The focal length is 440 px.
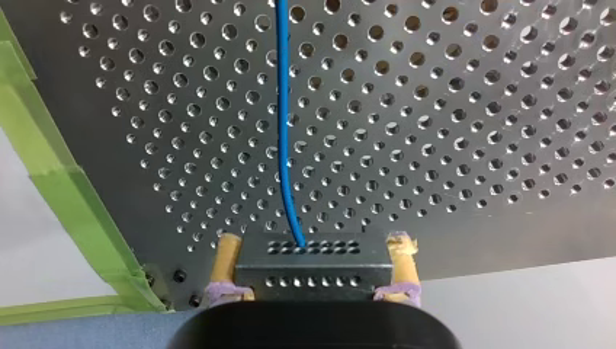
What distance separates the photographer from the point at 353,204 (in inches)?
12.29

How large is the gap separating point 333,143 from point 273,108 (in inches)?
1.78

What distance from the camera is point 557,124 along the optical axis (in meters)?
0.273

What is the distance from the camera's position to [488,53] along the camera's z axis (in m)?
0.248

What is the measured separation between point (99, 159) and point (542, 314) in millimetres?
368

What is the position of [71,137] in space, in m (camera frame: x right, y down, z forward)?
(-0.161, -0.033, 0.298)

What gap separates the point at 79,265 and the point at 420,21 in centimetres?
32.6

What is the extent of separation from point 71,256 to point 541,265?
37.4 cm

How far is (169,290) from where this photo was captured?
37.5 cm

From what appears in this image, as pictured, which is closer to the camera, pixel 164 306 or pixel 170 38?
pixel 170 38

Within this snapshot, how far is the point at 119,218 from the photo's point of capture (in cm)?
33.5

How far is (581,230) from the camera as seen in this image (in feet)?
1.023

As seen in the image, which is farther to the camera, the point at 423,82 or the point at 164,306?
the point at 164,306

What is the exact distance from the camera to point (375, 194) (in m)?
0.306

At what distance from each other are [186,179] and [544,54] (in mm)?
238

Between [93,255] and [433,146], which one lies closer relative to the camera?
[433,146]

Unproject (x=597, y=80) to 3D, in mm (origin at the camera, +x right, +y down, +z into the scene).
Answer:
(165, -61, 251)

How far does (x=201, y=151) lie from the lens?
300 mm

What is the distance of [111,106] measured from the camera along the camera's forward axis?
282mm

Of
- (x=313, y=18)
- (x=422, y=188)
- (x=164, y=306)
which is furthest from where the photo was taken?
(x=164, y=306)

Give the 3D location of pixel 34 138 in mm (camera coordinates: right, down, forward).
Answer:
(-188, -33, 300)

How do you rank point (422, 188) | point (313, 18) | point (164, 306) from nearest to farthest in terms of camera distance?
1. point (313, 18)
2. point (422, 188)
3. point (164, 306)

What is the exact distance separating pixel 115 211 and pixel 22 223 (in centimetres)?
8.1
